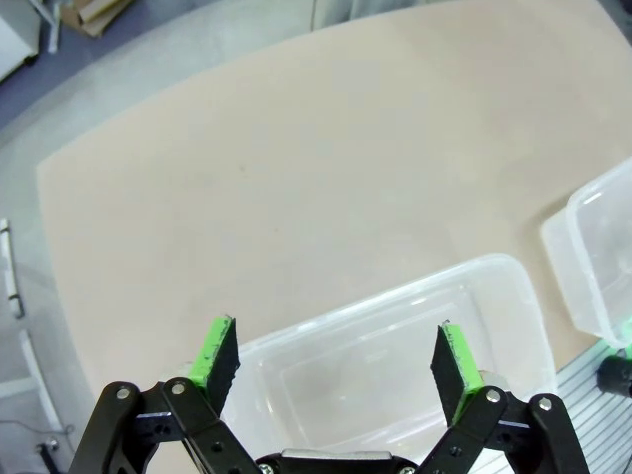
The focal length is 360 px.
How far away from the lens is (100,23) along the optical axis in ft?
4.806

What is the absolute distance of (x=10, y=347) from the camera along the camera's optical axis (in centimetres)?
119.2

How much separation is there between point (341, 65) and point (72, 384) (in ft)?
5.027

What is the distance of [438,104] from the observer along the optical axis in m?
0.469

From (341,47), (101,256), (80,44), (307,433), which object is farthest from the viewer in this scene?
(80,44)

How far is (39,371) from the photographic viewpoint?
1.183 m

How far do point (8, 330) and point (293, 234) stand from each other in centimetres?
165.6

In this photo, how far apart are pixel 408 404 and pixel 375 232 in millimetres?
217

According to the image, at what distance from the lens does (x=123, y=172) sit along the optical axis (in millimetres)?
457

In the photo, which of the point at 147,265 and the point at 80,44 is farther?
the point at 80,44

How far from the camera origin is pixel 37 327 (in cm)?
122.2

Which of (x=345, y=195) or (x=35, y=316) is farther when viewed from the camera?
(x=35, y=316)

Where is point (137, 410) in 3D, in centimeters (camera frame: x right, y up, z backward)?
(-5.1, -5.0, -8.7)

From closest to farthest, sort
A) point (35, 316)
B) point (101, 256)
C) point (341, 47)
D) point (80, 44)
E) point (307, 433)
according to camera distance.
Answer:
point (307, 433) → point (101, 256) → point (341, 47) → point (35, 316) → point (80, 44)

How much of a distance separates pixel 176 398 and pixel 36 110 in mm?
2078

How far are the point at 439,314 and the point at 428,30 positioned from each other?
43.1cm

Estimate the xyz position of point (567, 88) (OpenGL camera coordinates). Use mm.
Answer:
(431, 256, -479)

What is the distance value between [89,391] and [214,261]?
124.9 cm

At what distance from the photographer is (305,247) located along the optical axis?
1.429 ft

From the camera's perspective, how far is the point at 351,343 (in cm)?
41.6

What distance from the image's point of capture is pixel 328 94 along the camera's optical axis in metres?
0.471

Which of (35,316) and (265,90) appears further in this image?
(35,316)

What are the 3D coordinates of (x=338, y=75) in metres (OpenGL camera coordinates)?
(0.032, 0.228, -0.477)
